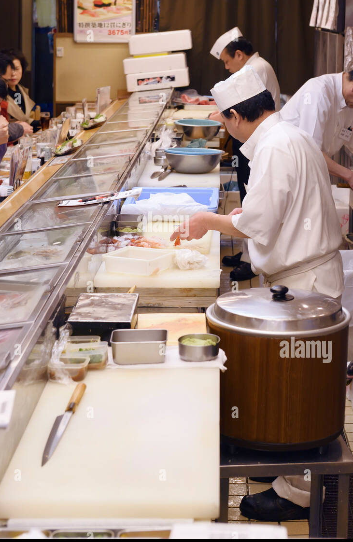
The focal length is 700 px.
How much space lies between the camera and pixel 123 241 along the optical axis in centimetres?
315

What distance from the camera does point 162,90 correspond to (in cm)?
854

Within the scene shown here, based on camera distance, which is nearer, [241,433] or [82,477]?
[82,477]

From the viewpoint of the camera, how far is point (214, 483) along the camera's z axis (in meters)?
1.50

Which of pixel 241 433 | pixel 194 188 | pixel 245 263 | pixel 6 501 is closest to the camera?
pixel 6 501

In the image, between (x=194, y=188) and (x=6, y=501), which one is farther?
(x=194, y=188)

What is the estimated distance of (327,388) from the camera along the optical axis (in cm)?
205

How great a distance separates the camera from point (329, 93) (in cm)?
430

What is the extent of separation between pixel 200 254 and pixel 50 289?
0.88 m

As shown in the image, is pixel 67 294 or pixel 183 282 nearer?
pixel 67 294

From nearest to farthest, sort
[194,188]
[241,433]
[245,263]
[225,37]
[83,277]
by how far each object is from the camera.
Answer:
[241,433]
[83,277]
[194,188]
[245,263]
[225,37]

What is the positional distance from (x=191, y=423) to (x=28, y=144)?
11.1 feet

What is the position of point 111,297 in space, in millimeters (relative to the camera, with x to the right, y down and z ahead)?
(-224, 91, 2399)

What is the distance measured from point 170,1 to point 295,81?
1.92 meters

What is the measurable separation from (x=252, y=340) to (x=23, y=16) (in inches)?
433

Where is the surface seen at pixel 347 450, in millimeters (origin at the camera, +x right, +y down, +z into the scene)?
(514, 540, 2134)

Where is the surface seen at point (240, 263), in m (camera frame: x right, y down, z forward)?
(0.55, -0.07, 6.02)

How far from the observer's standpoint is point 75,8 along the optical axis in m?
8.77

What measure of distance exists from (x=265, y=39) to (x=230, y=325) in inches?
296

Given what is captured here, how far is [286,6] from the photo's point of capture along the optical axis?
8809 millimetres

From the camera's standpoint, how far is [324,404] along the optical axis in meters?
2.05

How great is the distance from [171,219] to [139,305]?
953 millimetres

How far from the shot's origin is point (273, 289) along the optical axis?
214 cm
